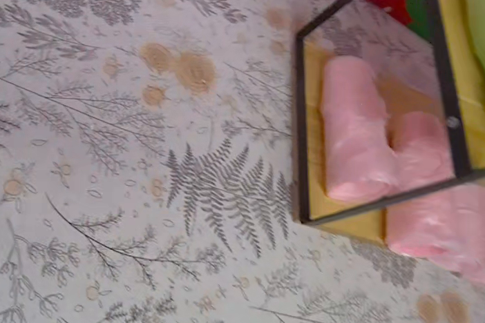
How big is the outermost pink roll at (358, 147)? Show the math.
True span ≈ 13.9 cm
Endpoints: (352, 56), (363, 202)
Span in the image = √((363 - 352)² + (202 - 56)²) = 146 px
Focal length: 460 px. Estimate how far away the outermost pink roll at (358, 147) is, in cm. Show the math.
Depth = focal length × true span / span in the image = 460 × 13.9 / 146 = 43.8 cm
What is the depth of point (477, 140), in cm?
31.0
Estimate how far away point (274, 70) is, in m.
0.494
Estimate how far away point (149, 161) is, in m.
0.394
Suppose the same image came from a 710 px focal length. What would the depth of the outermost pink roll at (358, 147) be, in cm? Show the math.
Depth = focal length × true span / span in the image = 710 × 13.9 / 146 = 67.6 cm
